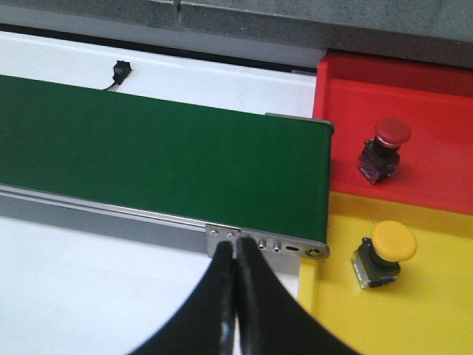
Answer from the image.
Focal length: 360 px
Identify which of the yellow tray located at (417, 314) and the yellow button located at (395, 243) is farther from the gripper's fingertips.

yellow tray

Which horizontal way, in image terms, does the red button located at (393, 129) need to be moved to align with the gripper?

left

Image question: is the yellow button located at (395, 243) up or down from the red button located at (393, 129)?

down

